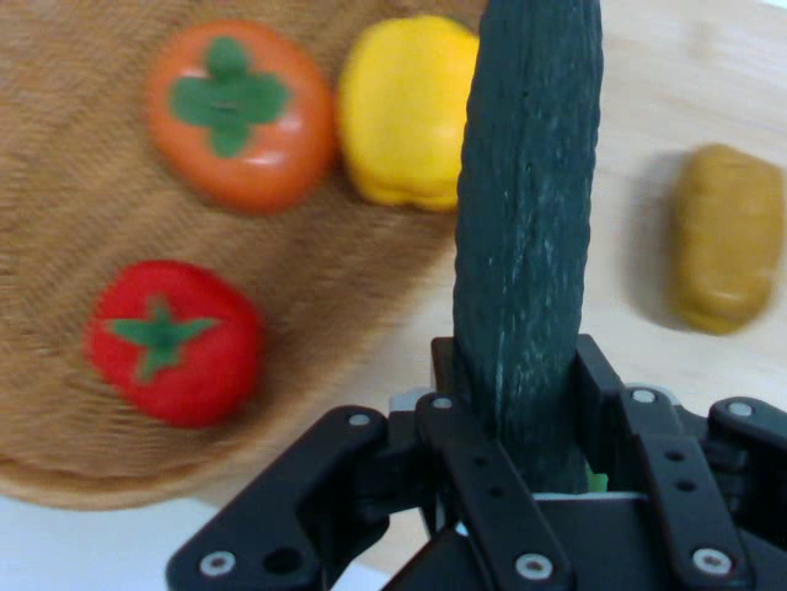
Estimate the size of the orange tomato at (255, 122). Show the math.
True size ~ 8.8 cm
Edge pixels: (158, 56), (326, 171)
Size in pixels = sqrt((326 - 158)**2 + (171 - 56)**2) = 204 px
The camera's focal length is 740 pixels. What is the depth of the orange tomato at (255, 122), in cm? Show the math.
Distance = focal length * true size / size in pixels = 740 * 8.8 / 204 = 31.9 cm
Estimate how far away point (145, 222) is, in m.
0.38
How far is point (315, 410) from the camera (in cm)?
35.7
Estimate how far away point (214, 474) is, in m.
0.32
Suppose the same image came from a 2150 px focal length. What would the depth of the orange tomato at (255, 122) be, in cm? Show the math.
Distance = focal length * true size / size in pixels = 2150 * 8.8 / 204 = 92.7 cm
